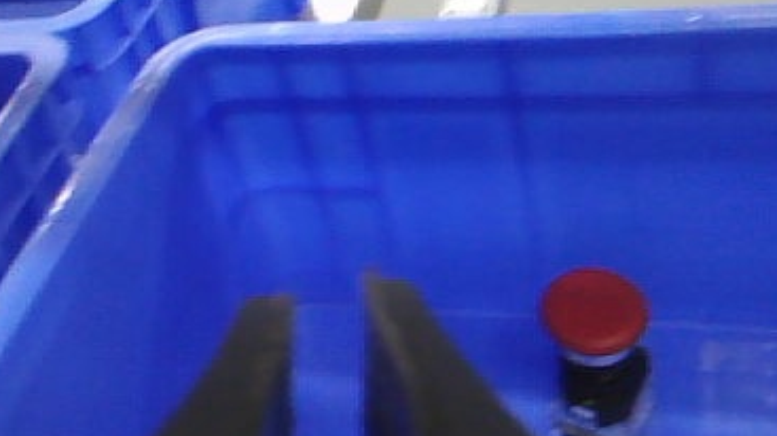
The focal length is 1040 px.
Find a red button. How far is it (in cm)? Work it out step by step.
Position in the image: (593, 307)
Endpoints: (540, 311), (646, 311)
Size in the image = 646 - 540 = 106 px
True size ~ 3.8 cm
Depth = focal length * true size / size in the image = 1040 * 3.8 / 106 = 37.3 cm
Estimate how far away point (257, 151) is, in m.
0.46
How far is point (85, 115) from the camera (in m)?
0.48
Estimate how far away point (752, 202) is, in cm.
41.1
